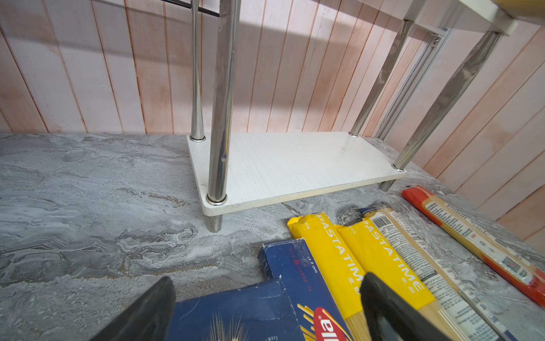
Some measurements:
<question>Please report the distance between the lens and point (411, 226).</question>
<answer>431mm</answer>
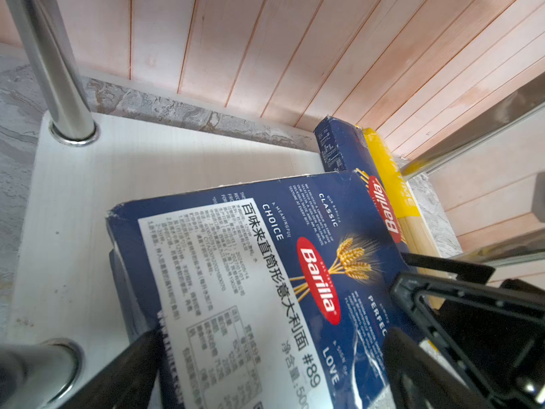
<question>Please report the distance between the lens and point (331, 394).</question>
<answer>118mm</answer>
